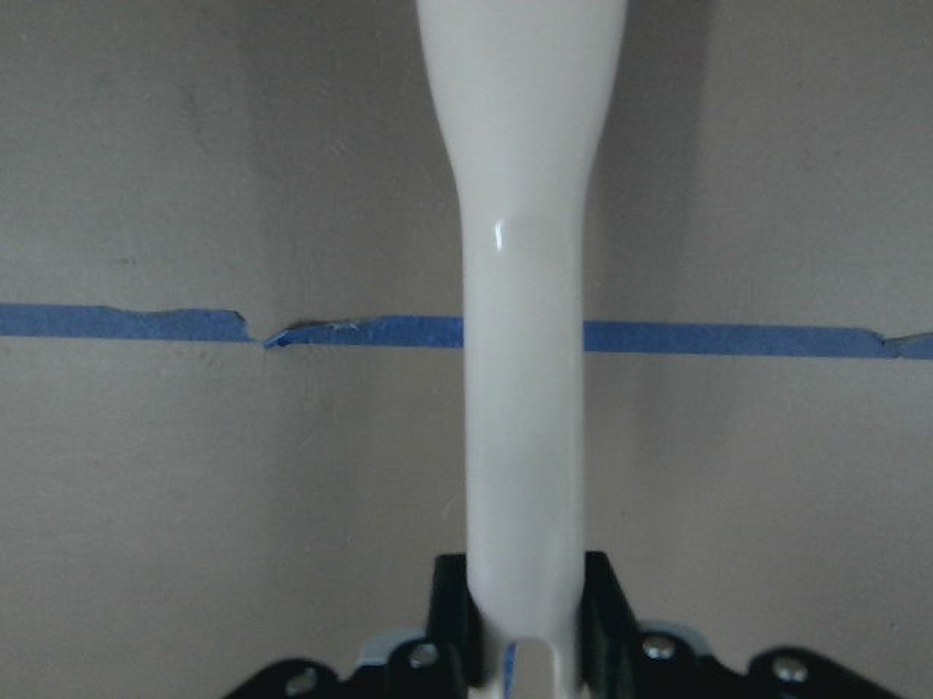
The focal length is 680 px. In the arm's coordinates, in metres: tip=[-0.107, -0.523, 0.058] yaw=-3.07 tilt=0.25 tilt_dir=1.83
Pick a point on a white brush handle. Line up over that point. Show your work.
White brush handle: pixel (519, 69)
Where the gripper would land: (519, 595)
Offset right in the picture ≈ 0.000 m
Offset up in the picture ≈ 0.115 m
Picture right, in the arm's axes = (cos(yaw), sin(yaw)) = (cos(-3.07), sin(-3.07)) = (-0.997, -0.072)
Picture up, in the arm's axes = (-sin(yaw), cos(yaw)) = (0.072, -0.997)
Move = offset right × picture right + offset up × picture up = 0.000 × (-0.997, -0.072) + 0.115 × (0.072, -0.997) = (0.008, -0.115) m
New position = tip + move = (-0.107, -0.523) + (0.008, -0.115) = (-0.099, -0.638) m
Distance to move = √(0.008² + (-0.115)²) = 0.115 m
Lined up before moving (within 0.02 m)? 0.115 ≥ 0.02, so no
